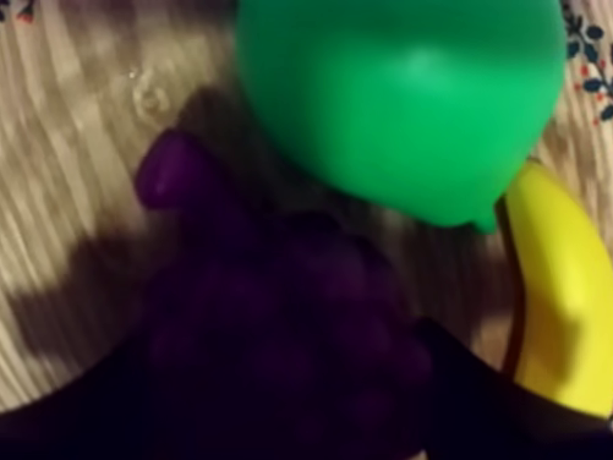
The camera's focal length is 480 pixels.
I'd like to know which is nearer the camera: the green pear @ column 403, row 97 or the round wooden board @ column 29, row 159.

green pear

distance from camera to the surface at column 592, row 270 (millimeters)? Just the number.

111

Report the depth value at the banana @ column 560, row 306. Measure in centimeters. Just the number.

11.5

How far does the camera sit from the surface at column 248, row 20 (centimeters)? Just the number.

8.0

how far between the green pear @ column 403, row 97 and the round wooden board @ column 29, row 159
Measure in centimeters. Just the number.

9.7

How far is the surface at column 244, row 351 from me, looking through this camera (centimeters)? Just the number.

8.5

